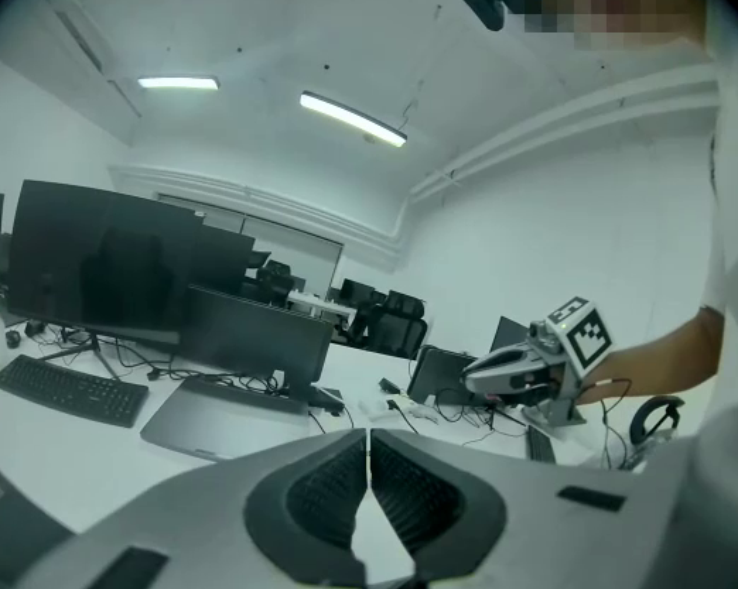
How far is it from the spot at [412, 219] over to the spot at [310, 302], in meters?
2.305 meters.
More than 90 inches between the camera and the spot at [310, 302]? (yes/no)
Yes.
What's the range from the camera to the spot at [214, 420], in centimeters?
36.5 centimeters.
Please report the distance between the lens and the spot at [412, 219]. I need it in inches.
147.8 inches.
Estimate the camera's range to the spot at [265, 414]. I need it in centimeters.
45.3 centimeters.
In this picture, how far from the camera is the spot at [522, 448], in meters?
0.629 meters.
